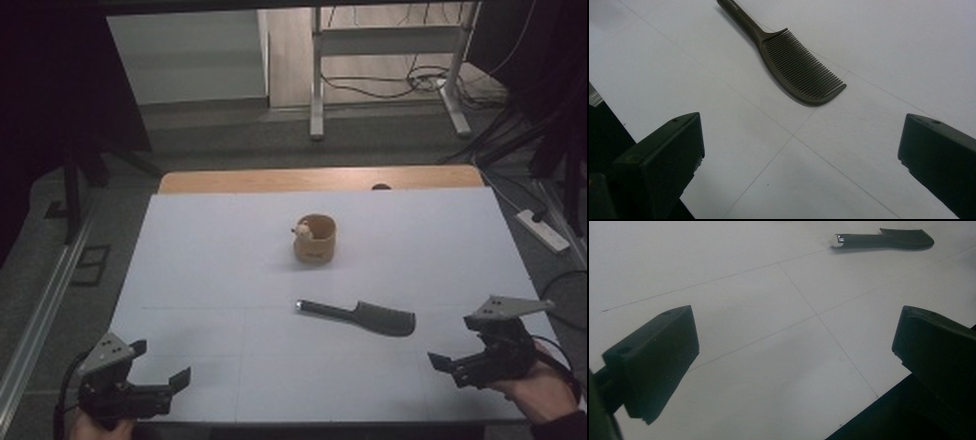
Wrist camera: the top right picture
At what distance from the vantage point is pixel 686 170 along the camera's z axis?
2.97 inches

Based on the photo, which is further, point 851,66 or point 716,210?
point 851,66

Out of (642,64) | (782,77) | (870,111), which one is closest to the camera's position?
(870,111)

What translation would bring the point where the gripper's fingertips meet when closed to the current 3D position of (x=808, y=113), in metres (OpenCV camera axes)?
(0.017, -0.002, 0.085)

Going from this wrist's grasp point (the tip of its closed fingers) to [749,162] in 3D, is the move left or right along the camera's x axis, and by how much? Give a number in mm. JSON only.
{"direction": "left", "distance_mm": 39}

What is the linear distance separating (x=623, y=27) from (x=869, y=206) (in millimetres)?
394

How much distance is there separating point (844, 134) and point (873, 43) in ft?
0.383

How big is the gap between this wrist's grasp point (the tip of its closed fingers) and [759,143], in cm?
8.7

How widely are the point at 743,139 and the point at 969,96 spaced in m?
0.217

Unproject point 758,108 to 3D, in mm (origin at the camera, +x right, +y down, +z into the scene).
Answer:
(-25, -1, 207)

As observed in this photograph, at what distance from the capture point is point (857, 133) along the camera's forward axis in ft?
0.597

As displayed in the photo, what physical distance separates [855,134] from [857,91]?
0.046m

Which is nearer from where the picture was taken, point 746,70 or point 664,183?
point 664,183

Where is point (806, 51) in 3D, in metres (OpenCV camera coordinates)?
(0.028, -0.066, 0.228)

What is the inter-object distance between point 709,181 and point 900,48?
241 mm

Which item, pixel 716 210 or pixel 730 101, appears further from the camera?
pixel 730 101

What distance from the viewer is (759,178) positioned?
0.176m

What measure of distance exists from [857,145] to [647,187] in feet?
0.530

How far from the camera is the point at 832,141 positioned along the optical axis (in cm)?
18.2

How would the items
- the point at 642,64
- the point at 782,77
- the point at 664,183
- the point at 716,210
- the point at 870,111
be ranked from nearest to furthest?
1. the point at 664,183
2. the point at 716,210
3. the point at 870,111
4. the point at 782,77
5. the point at 642,64

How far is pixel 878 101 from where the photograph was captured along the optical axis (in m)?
0.193

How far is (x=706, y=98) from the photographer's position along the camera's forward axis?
220 mm

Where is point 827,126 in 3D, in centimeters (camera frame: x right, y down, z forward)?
(4.3, 1.6, 18.9)

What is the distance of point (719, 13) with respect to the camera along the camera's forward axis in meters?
0.284

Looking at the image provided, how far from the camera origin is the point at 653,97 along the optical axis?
0.755 ft

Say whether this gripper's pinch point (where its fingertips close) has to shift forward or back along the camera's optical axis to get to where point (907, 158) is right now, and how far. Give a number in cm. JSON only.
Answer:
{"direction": "back", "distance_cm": 2.4}

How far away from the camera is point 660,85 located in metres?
0.237
